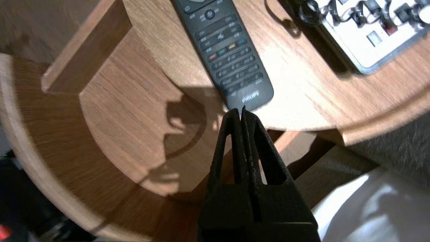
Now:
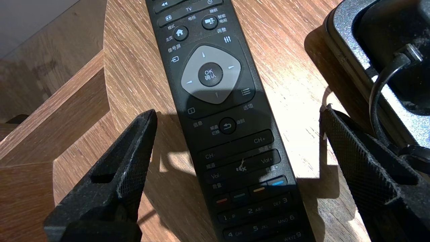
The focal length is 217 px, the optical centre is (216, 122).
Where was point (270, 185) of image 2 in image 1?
[238, 43]
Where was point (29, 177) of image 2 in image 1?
[67, 104]
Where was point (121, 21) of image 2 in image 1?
out of view
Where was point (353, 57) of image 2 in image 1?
out of view
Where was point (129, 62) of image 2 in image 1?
out of view
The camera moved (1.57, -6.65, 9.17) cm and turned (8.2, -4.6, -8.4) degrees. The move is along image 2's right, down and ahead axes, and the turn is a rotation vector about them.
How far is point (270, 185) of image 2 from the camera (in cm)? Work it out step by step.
In image 1: (238, 43)
Lens distortion: small
Corrected for the turn = (238, 43) rotated by (-8.2, 4.6, 8.4) degrees = (263, 81)
Shift in y = 81 − 185 = -104 px
Pixels from centre = 81 − 122 = -41 px
Depth = (focal length × move down − pixels from centre × move ahead) ÷ shift = (217 × (-6.65) − (-41) × 9.17) ÷ (-104) = (-1443.05 − (-375.97)) ÷ (-104) = -1067.08 ÷ (-104) = 10.3 cm
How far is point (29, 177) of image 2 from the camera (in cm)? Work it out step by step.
In image 1: (67, 104)
Lens distortion: small
Corrected for the turn = (67, 104) rotated by (-8.2, 4.6, 8.4) degrees = (94, 116)
Shift in x = 94 − 29 = 65 px
Pixels from centre = 94 − 216 = -122 px
Depth = (focal length × move right − pixels from centre × move ahead) ÷ shift = (217 × 1.57 − (-122) × 9.17) ÷ 65 = (340.69 − (-1118.74)) ÷ 65 = 1459.43 ÷ 65 = 22.5 cm
